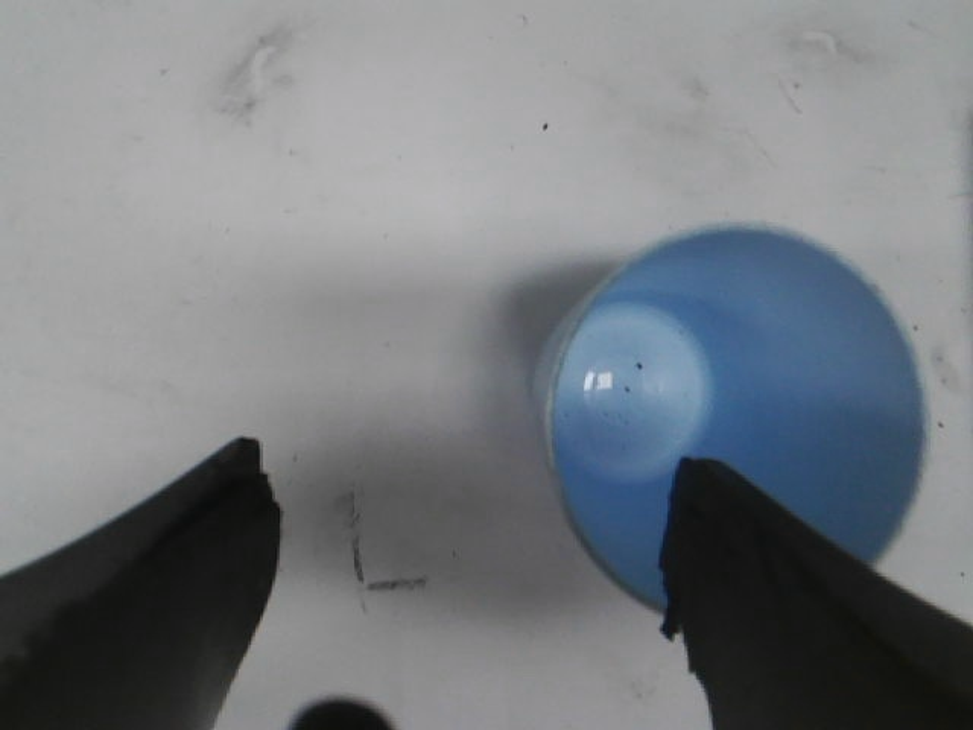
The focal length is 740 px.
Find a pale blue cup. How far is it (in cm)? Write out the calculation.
Location: (738, 349)
Edges: (549, 447), (914, 366)
Size in pixels = √((914 - 549)² + (447 - 366)²) = 374 px
Physical size ≈ 9.9 cm
Depth = focal length × physical size / size in pixels = 740 × 9.9 / 374 = 19.6 cm
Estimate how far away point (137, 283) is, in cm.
21.1
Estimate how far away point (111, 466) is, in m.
0.209
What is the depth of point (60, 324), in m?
0.209
